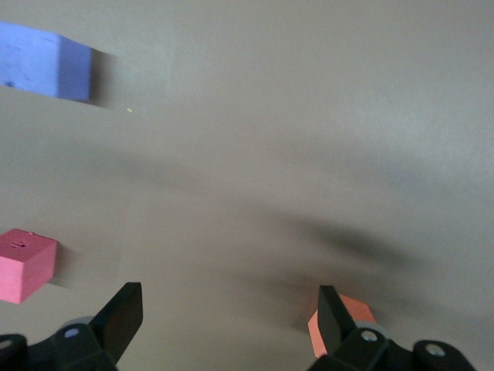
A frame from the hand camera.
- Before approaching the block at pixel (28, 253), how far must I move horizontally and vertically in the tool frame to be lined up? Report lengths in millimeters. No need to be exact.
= left by 259, down by 33
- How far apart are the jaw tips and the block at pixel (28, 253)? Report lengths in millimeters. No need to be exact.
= 325
